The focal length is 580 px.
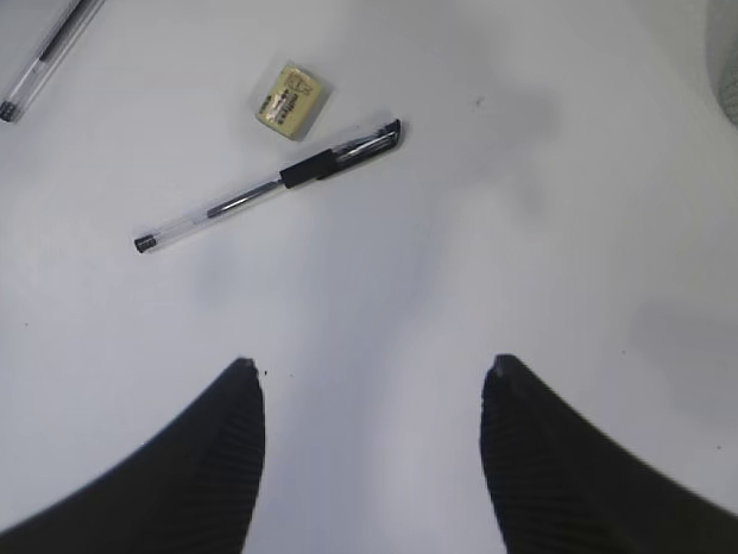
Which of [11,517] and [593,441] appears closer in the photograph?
[593,441]

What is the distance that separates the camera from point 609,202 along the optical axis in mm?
306

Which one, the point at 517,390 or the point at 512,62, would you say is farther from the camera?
the point at 512,62

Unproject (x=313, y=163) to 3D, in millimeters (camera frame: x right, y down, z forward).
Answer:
(-29, -59, 300)

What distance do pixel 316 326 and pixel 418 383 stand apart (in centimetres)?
6.2

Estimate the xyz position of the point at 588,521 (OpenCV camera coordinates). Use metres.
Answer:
(0.025, 0.028, 0.069)

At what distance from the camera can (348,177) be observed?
0.308 m

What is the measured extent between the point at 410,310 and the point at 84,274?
0.173m

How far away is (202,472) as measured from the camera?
83mm

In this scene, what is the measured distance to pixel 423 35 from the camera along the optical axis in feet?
1.005

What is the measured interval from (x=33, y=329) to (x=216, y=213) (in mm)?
114

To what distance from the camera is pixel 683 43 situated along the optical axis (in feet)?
0.995

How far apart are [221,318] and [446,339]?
0.391 feet

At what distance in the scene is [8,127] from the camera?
0.312 m

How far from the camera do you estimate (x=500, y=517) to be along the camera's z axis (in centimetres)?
10.8

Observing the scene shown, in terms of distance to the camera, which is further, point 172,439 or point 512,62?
point 512,62

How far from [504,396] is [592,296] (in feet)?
0.740

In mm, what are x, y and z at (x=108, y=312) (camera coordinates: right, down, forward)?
(-137, 18, 312)

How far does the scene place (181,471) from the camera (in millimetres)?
79

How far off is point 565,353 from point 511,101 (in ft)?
0.445

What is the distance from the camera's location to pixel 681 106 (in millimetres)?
304
